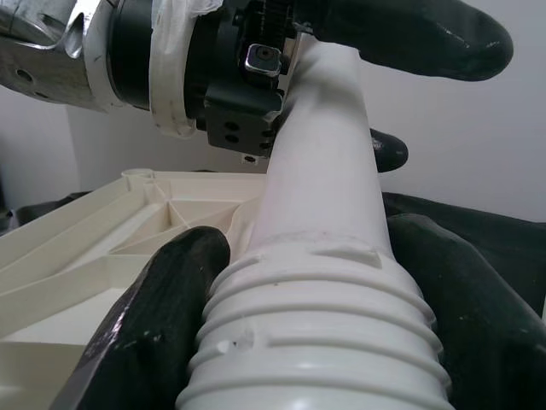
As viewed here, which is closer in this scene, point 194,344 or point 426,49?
point 194,344

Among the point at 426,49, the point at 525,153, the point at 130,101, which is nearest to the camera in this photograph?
the point at 426,49

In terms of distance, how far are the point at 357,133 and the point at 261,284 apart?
0.064 m

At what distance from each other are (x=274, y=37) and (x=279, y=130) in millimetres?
30

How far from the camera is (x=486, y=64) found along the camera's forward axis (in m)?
0.086

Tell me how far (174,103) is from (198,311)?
0.076 m

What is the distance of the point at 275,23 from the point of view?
11.2 centimetres

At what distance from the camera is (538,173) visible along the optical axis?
42.6cm

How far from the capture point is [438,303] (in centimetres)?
6.4

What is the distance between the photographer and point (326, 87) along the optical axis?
123mm

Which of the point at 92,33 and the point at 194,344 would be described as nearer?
the point at 194,344

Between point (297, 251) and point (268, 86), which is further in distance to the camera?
point (268, 86)

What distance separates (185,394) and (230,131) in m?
0.085

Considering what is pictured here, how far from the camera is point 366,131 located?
113 millimetres

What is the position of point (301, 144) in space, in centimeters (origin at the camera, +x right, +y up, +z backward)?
(0.8, 1.6, -9.9)

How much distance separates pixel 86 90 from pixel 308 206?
3.65 inches

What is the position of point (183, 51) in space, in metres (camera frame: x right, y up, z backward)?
(-0.027, 0.046, -0.108)

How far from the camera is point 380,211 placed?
8.5 cm

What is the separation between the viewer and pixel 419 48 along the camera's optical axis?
0.093 m

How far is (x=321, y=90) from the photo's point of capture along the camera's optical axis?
0.122 metres

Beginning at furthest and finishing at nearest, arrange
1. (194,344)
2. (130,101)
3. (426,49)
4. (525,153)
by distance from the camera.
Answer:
1. (525,153)
2. (130,101)
3. (426,49)
4. (194,344)

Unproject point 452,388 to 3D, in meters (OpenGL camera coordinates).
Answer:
(0.032, -0.033, -0.060)
